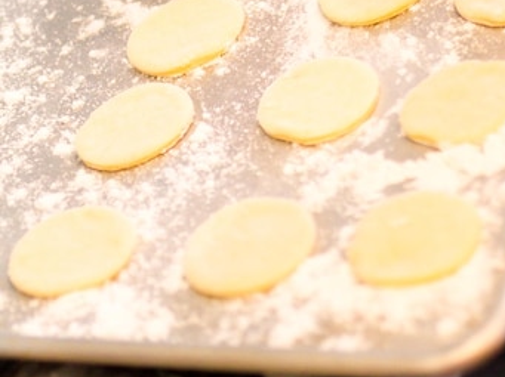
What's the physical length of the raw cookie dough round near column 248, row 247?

Roughly 6.0 cm

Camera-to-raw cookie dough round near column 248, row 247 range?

Roughly 75.4 cm

